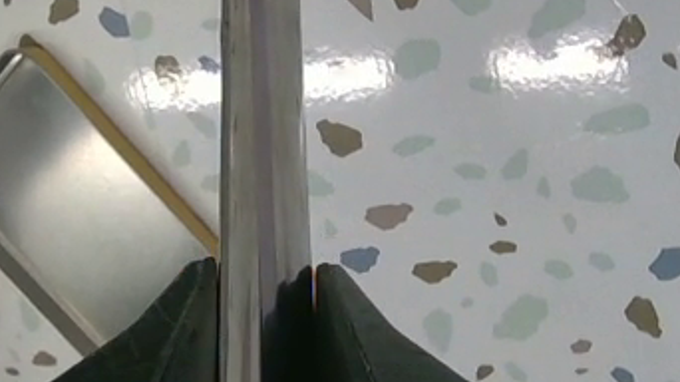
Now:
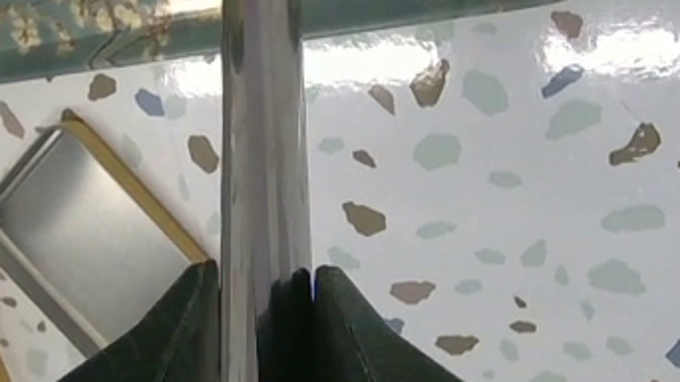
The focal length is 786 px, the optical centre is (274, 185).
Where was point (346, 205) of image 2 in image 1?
[321, 124]
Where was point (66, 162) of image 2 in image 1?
[23, 94]
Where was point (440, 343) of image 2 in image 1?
[417, 271]
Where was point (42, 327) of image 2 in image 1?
out of view
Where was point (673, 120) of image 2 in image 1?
[658, 10]
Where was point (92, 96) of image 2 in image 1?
[52, 19]
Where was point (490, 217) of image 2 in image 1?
[470, 128]
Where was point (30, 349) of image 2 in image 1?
out of view
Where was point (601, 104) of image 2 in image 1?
out of view
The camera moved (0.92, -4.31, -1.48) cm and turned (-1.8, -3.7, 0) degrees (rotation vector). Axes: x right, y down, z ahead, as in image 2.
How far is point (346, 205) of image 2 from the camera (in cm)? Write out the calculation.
In image 1: (321, 124)
Lens distortion: small
Without the rotation = (321, 124) rotated by (1.8, 3.7, 0) degrees = (372, 99)
Disparity in y = 99 - 205 = -106 px
Pixels from centre = 99 - 185 = -86 px
Depth = (focal length × move down - pixels from centre × move ahead) / disparity = (786 × (-4.31) - (-86) × (-1.48)) / (-106) = (-3387.66 - 127.28) / (-106) = -3514.94 / (-106) = 33.2 cm
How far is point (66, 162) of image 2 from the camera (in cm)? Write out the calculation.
In image 1: (23, 94)
Lens distortion: small
Without the rotation = (23, 94) rotated by (1.8, 3.7, 0) degrees = (77, 71)
Disparity in y = 71 - 162 = -91 px
Pixels from centre = 71 - 185 = -114 px
Depth = (focal length × move down - pixels from centre × move ahead) / disparity = (786 × (-4.31) - (-114) × (-1.48)) / (-91) = (-3387.66 - 168.72) / (-91) = -3556.38 / (-91) = 39.1 cm
